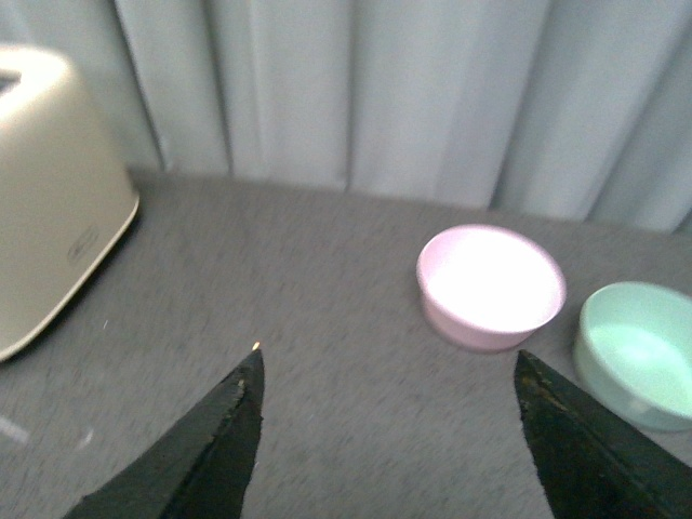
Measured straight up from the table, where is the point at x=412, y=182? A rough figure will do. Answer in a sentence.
It's 2cm up.
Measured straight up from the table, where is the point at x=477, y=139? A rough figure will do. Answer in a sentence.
It's 9cm up.
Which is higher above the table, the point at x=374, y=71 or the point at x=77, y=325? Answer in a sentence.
It's the point at x=374, y=71.
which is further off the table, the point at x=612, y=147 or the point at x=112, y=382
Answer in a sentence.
It's the point at x=612, y=147.
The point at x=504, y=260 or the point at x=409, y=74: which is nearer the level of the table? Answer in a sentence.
It's the point at x=504, y=260.
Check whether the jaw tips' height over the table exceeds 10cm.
yep
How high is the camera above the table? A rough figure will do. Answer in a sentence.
The camera is at 30cm.
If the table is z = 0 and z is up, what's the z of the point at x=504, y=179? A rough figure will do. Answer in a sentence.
Its height is 2cm.
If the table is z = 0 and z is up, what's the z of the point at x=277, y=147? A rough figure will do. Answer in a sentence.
Its height is 5cm.
